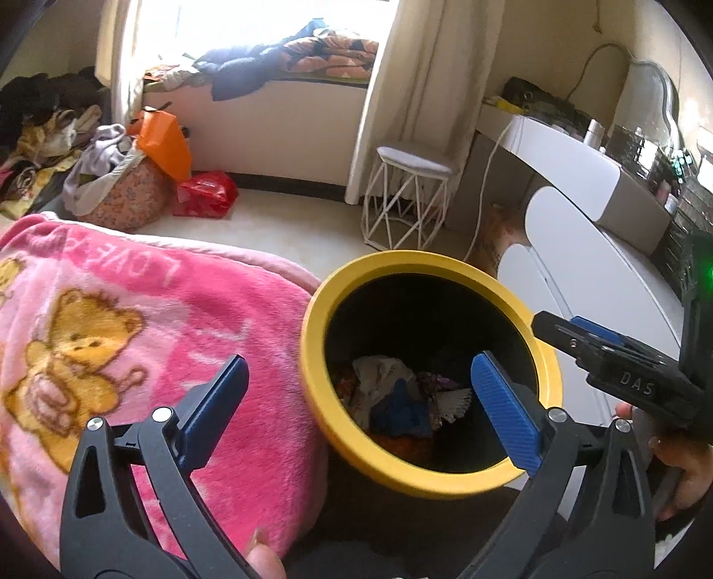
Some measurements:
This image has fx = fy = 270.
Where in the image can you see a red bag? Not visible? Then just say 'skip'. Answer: (205, 192)
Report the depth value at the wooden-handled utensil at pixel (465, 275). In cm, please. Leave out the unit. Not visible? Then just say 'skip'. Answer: skip
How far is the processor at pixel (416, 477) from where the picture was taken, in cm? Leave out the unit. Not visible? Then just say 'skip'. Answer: skip
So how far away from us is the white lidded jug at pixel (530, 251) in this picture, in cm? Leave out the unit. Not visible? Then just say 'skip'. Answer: skip
